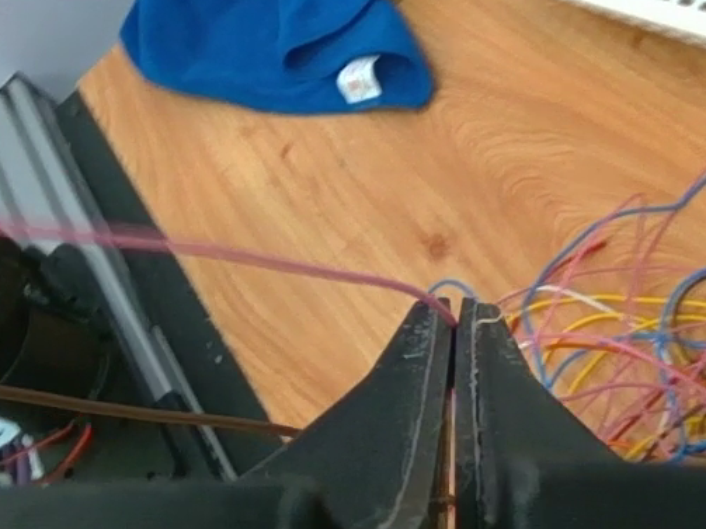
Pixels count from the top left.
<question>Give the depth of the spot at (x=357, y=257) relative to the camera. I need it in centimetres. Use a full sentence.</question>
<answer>The spot at (x=357, y=257) sits 46.5 centimetres from the camera.</answer>
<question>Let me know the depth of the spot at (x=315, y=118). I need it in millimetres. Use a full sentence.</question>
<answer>The range from the camera to the spot at (x=315, y=118) is 528 millimetres.</answer>
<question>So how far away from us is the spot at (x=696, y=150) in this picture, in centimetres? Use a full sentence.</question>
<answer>The z-distance from the camera to the spot at (x=696, y=150) is 38.4 centimetres.</answer>
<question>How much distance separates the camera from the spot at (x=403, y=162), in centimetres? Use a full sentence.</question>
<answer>The estimated depth of the spot at (x=403, y=162) from the camera is 47.6 centimetres.</answer>
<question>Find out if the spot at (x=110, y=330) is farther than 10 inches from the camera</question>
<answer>yep</answer>
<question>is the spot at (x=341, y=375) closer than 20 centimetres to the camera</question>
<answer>nope</answer>
